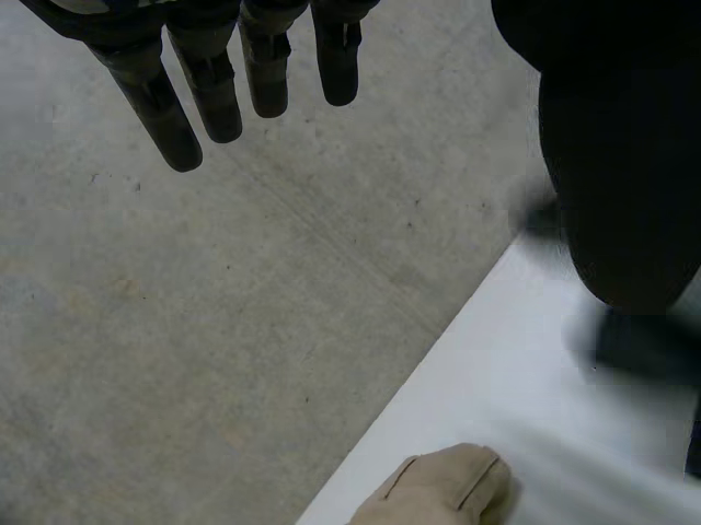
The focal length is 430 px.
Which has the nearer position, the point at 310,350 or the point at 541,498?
the point at 541,498

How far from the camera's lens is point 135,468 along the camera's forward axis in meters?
0.586

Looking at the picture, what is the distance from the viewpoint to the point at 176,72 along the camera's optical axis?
0.636 meters

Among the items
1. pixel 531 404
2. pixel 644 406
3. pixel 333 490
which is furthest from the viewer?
pixel 333 490

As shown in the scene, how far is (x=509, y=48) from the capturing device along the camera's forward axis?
29.46 inches

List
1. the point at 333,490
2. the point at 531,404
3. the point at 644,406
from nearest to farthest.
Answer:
1. the point at 644,406
2. the point at 531,404
3. the point at 333,490

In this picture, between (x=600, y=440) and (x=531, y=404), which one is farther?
(x=531, y=404)

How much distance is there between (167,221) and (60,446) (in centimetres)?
33.4

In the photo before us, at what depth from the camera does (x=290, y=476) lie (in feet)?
2.049

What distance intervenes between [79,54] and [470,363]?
0.691 m

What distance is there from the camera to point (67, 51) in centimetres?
61.0

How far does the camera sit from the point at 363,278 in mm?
668

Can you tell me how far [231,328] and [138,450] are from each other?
20.6cm

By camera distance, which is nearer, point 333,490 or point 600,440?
point 600,440

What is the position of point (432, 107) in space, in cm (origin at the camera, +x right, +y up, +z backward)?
(13.4, 26.4, -71.3)

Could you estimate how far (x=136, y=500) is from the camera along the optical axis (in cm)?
58.3

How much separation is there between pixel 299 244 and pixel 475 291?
29.1 centimetres

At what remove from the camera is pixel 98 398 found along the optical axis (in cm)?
58.3

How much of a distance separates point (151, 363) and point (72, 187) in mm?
271

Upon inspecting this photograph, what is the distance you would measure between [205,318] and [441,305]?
14.29 inches

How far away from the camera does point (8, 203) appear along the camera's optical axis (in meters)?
0.580

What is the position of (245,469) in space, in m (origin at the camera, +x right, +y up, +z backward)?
(-0.152, -0.293, -0.613)

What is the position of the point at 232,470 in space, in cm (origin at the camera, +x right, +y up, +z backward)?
(-17.0, -29.3, -61.0)
